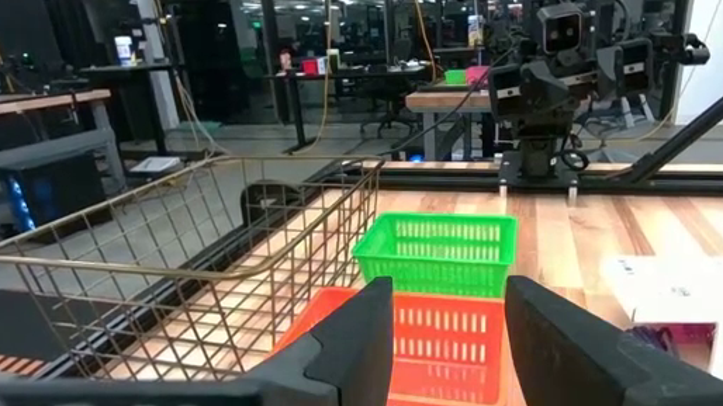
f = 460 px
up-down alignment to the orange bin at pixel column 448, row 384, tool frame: 177mm down
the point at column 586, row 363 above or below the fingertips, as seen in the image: below
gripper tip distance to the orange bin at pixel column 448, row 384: 254mm
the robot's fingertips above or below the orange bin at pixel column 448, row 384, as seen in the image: above
